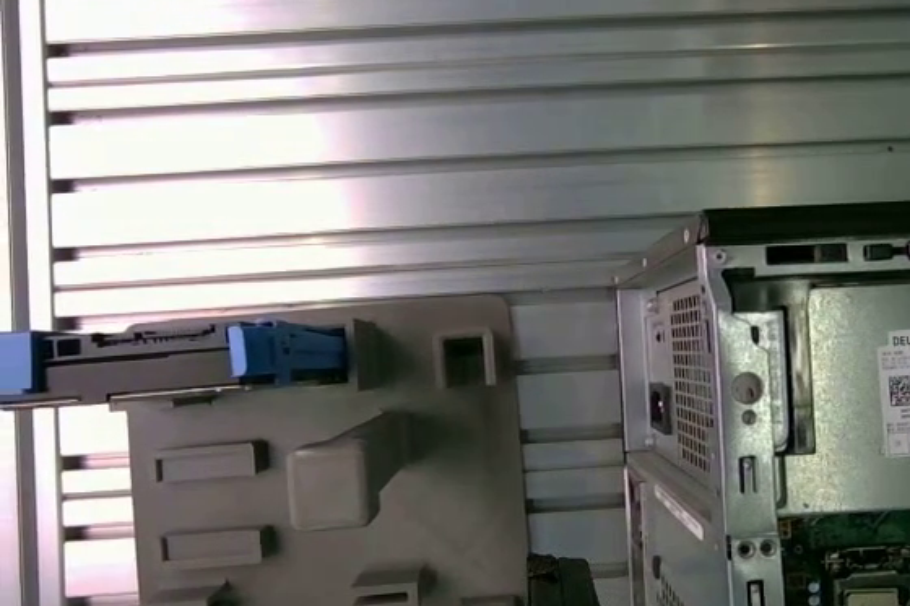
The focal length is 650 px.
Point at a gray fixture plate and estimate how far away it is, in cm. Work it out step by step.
Position in the image: (452, 519)
Endpoints: (135, 513), (522, 479)
Apparent size = √((522 − 135)² + (513 − 479)²) = 388 px
Real size ≈ 21.6 cm
Distance from the camera = focal length × real size / apparent size = 650 × 21.6 / 388 = 36.2 cm
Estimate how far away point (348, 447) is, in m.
0.22
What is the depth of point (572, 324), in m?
0.37
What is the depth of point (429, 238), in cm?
37.1
